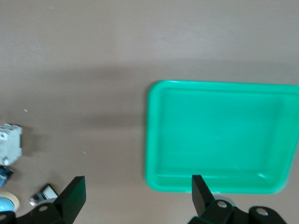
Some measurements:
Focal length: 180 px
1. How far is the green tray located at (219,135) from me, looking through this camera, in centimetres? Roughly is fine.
42cm.
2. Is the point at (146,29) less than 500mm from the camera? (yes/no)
Yes.
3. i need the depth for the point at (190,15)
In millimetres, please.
347mm.
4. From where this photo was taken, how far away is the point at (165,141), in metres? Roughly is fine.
0.42m.
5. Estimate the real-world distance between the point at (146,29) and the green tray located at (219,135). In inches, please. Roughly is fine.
11in.
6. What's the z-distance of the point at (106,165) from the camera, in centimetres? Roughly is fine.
44cm.
